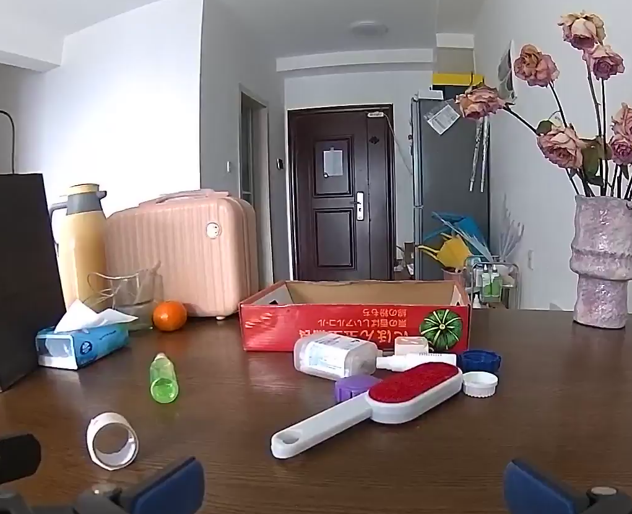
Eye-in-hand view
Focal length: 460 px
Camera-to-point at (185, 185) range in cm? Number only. 315.2
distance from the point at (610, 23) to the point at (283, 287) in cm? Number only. 117.4
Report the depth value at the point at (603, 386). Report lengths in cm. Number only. 46.5
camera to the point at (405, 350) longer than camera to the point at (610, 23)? no
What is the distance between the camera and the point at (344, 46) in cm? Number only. 453.6
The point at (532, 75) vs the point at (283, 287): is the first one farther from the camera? no
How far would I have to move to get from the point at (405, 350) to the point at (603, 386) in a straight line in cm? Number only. 25.7
